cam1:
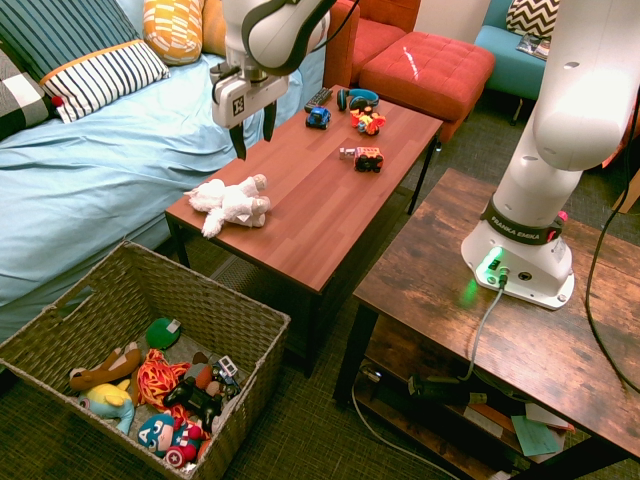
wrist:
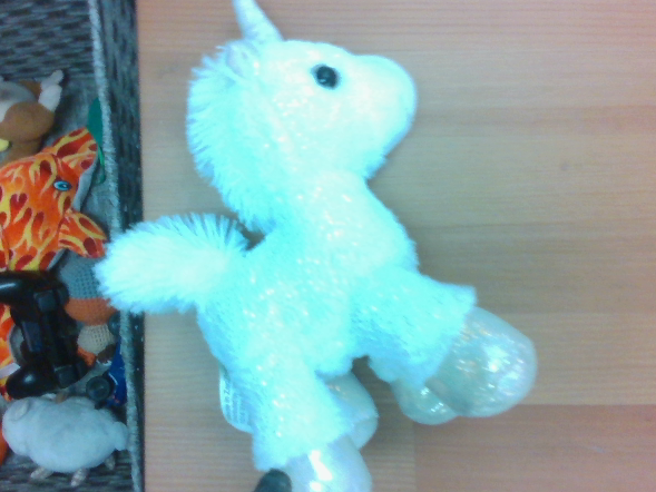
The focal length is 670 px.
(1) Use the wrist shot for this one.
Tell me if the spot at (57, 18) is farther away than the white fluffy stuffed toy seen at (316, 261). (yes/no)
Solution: yes
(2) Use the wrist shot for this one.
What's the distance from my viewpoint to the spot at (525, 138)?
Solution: approx. 0.333 m
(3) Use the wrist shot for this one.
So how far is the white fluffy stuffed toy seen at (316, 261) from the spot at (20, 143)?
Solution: approx. 0.613 m
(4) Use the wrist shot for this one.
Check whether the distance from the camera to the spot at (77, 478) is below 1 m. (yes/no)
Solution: yes
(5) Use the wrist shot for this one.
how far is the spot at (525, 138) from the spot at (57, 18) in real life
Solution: approx. 0.508 m
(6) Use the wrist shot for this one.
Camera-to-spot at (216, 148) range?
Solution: approx. 0.288 m
